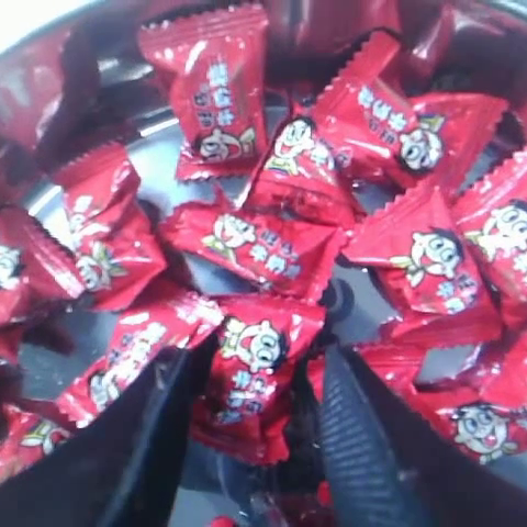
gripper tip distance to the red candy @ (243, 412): 0.4 in
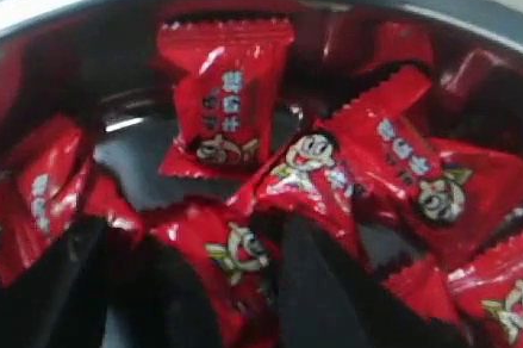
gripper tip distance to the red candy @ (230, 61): 1.6 in
